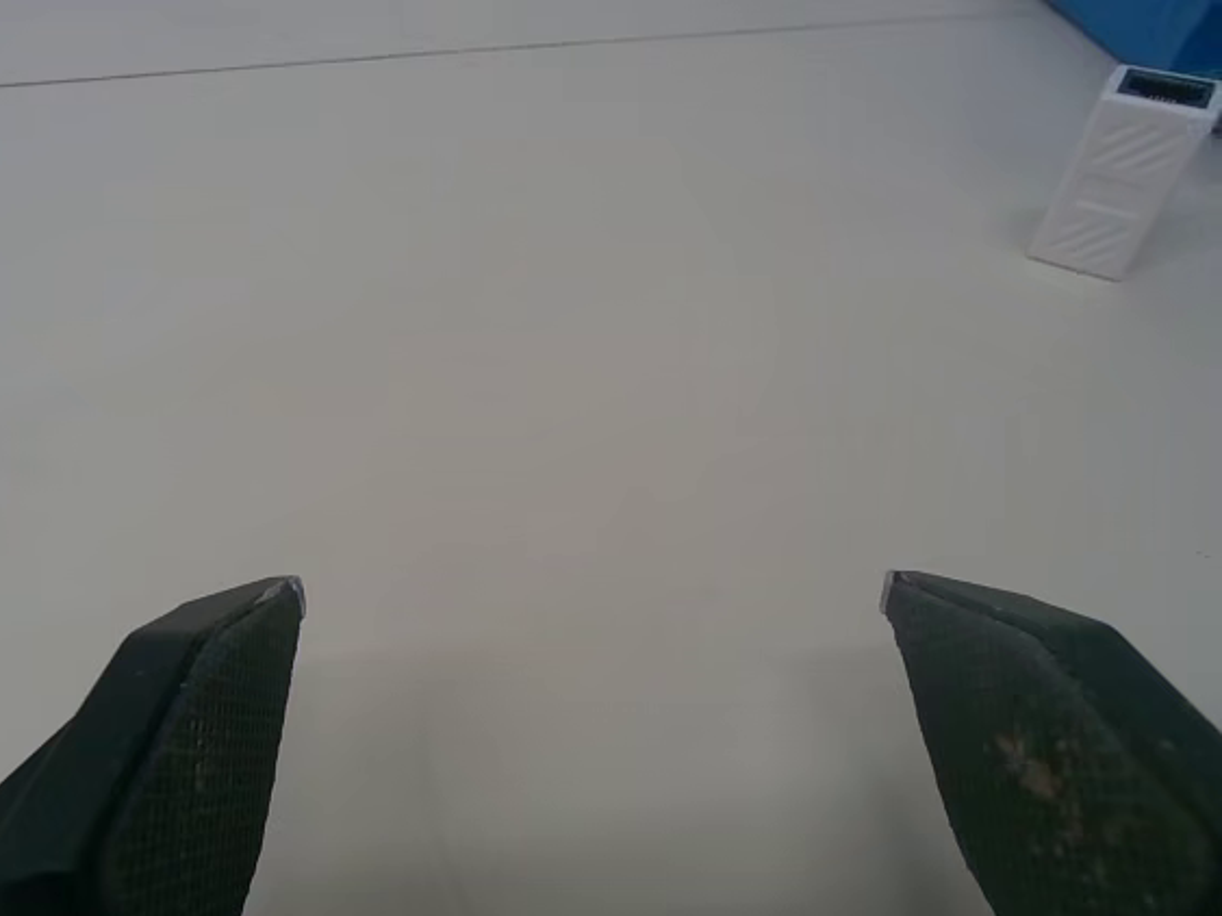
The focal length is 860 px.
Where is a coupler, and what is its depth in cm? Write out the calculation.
Pixel: (1123, 172)
Endpoints: (1077, 146), (1173, 191)
Apparent size = √((1173 - 1077)² + (191 - 146)²) = 106 px
Real size ≈ 2.4 cm
Depth = focal length × real size / apparent size = 860 × 2.4 / 106 = 19.5 cm
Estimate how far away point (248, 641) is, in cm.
8.4
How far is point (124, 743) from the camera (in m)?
0.063
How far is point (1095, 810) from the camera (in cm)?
6.4
